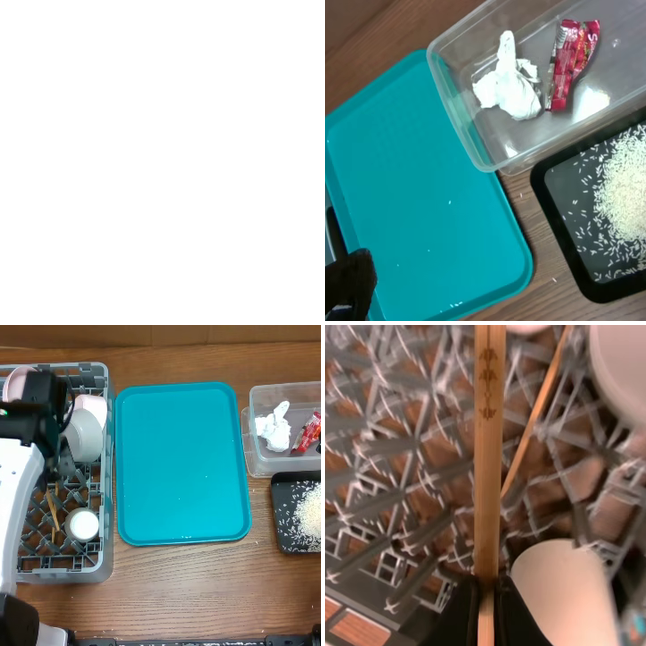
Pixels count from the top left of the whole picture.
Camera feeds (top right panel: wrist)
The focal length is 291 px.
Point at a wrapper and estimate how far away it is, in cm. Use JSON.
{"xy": [572, 53], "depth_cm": 37.8}
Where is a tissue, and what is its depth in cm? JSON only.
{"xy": [507, 80], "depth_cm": 39.0}
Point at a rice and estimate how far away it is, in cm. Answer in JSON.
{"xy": [631, 193], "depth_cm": 36.7}
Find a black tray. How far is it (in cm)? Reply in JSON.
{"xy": [560, 193], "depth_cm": 39.8}
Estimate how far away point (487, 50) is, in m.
0.426
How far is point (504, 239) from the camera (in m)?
0.420
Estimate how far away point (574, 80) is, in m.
0.399
